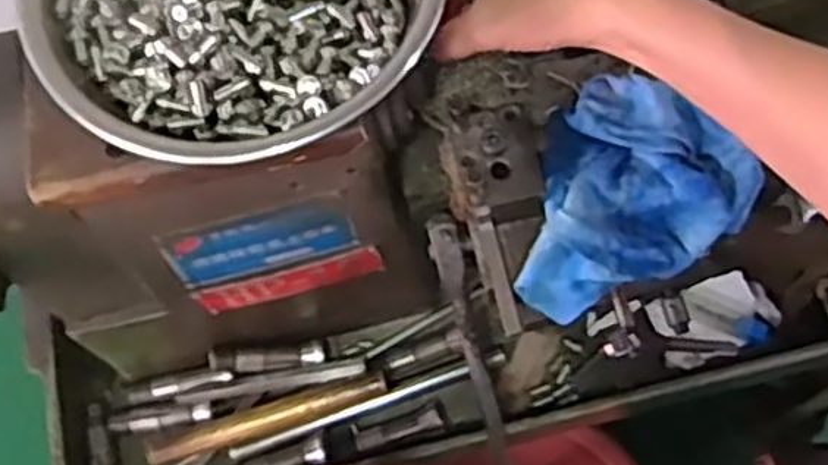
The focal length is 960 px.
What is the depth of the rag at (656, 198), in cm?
47.2
